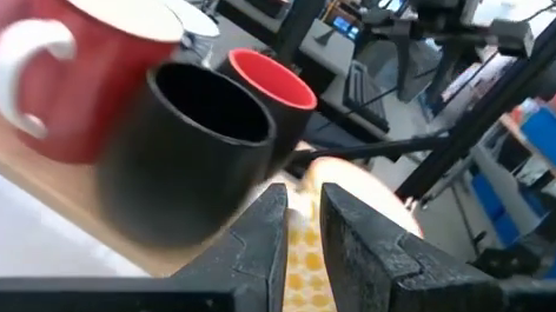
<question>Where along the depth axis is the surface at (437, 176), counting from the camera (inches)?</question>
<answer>28 in</answer>
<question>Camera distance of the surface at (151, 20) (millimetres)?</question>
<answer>253 mm</answer>
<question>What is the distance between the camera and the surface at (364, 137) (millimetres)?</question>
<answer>1097 mm</answer>
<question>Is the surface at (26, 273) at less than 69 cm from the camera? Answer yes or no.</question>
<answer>yes</answer>
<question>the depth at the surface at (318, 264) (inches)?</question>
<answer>9 in</answer>
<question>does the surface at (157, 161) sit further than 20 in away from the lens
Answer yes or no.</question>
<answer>no</answer>
